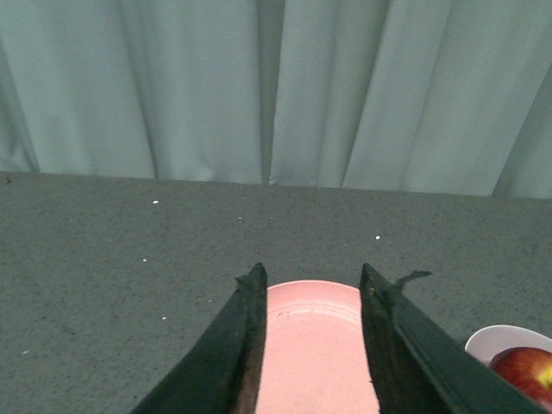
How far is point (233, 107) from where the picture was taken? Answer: About 52.7 centimetres.
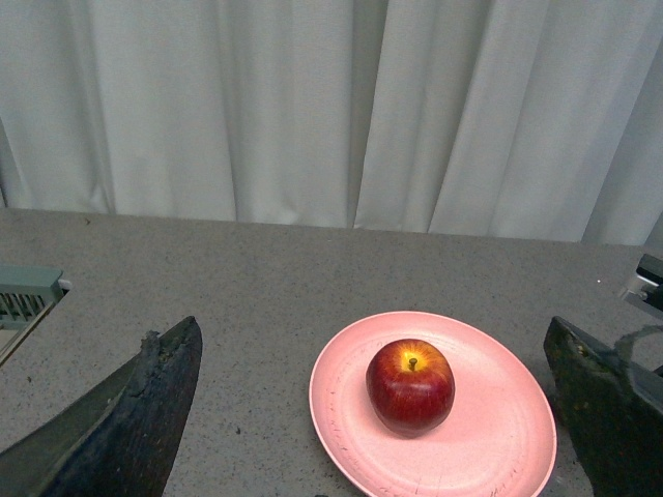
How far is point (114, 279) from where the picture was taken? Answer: About 56.3 centimetres.
